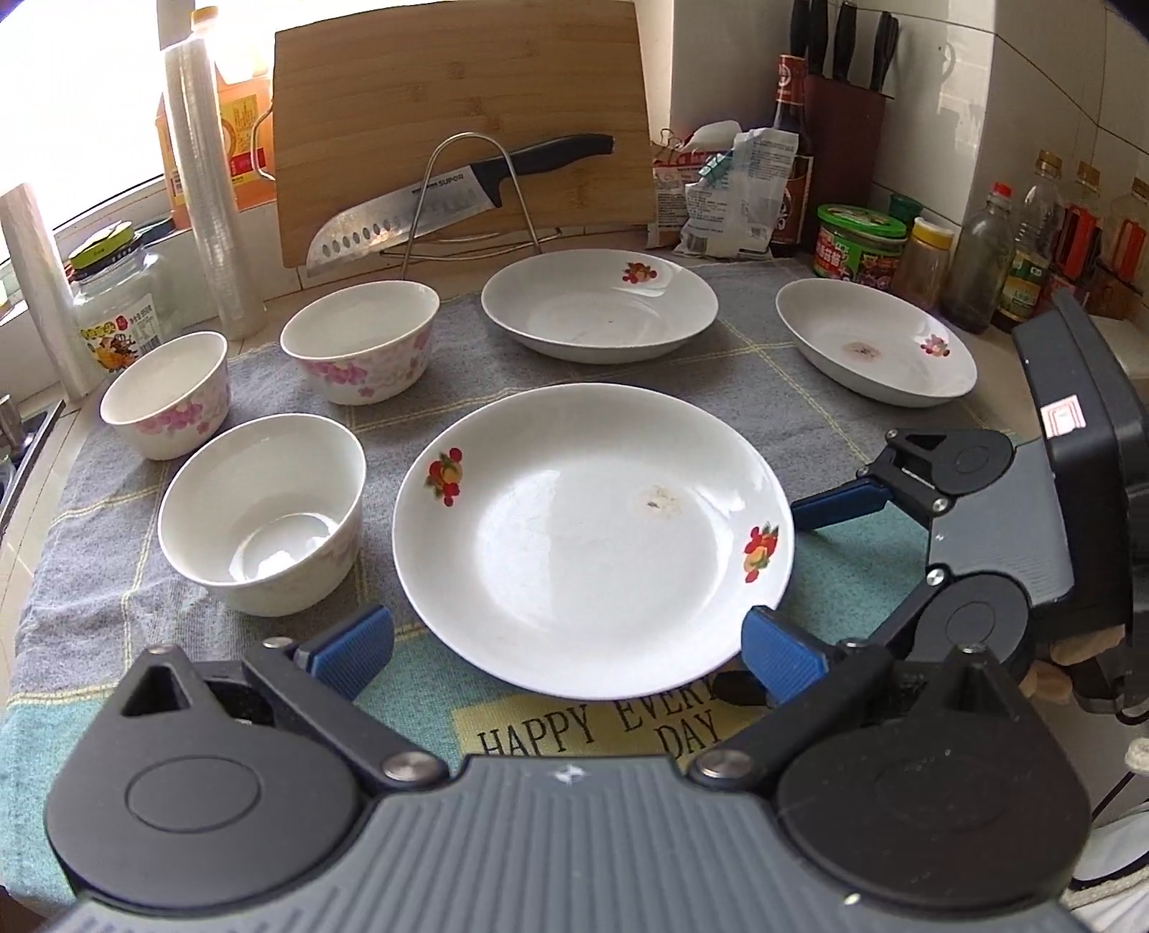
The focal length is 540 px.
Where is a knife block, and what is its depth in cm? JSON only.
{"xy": [844, 115], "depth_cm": 44.2}
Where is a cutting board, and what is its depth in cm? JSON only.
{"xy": [373, 89], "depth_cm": 36.4}
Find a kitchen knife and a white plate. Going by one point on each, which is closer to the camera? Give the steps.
Kitchen knife: pixel (377, 224), depth ≈ 41.3 cm
White plate: pixel (576, 555), depth ≈ 25.1 cm
Compare the depths: 25.1 < 41.3
Closer to the camera: white plate
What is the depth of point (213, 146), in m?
0.315
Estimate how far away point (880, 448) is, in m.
0.312
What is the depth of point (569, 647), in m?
0.214
